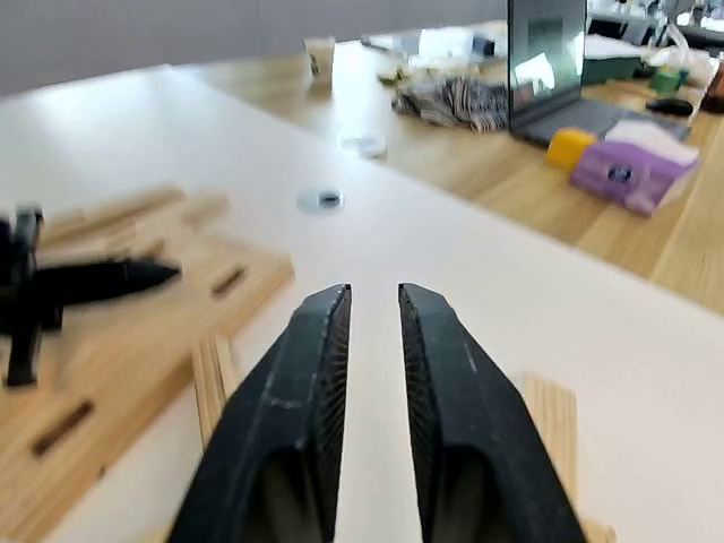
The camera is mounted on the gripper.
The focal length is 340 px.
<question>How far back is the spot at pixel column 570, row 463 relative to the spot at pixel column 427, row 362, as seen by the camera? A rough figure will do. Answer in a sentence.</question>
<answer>The depth of the spot at pixel column 570, row 463 exceeds that of the spot at pixel column 427, row 362 by 15 cm.</answer>
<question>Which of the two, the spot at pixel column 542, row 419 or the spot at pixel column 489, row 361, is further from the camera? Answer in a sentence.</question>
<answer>Comparing the spot at pixel column 542, row 419 with the spot at pixel column 489, row 361, the object at greater depth is the spot at pixel column 542, row 419.</answer>
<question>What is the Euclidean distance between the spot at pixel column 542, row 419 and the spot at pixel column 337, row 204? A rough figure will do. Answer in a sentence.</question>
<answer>The direct distance between the spot at pixel column 542, row 419 and the spot at pixel column 337, row 204 works out to 33 cm.</answer>
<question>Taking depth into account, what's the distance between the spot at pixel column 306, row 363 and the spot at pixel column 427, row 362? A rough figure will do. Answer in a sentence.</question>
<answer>The actual distance between the spot at pixel column 306, row 363 and the spot at pixel column 427, row 362 is close to 2 cm.</answer>
